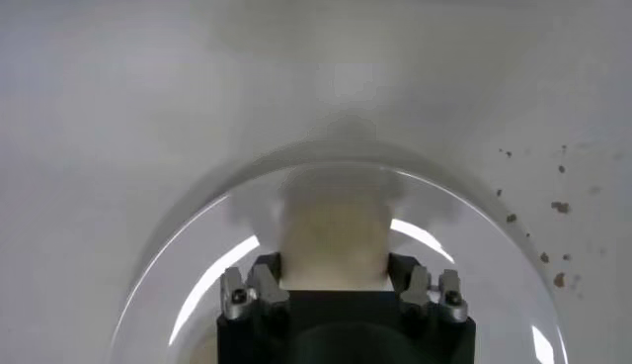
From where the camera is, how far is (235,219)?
0.226 m

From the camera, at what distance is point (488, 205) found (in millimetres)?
247

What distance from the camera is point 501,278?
236 millimetres

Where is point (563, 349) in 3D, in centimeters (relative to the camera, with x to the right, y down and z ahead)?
(17.9, 12.1, 23.5)

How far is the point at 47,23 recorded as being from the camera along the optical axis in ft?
0.790

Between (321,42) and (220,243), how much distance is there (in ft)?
0.550

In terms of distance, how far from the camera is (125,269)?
23.6 cm

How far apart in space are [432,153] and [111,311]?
0.266m

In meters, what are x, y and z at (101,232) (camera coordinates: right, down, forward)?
(-0.161, 0.036, 0.237)

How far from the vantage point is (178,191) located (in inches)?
9.45

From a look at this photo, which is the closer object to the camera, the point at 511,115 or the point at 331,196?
the point at 331,196

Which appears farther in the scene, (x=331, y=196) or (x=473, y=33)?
(x=473, y=33)

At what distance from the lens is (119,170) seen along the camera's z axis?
0.784 ft

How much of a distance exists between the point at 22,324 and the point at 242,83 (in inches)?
9.30

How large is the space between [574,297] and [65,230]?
15.26 inches

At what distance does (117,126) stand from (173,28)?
0.085 metres

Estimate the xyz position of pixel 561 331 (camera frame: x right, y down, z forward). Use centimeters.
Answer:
(17.9, 10.9, 23.7)

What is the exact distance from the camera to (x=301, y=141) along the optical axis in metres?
0.244

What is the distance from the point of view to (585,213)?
0.820 feet

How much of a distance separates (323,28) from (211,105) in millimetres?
104

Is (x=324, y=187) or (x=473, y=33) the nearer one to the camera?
(x=324, y=187)
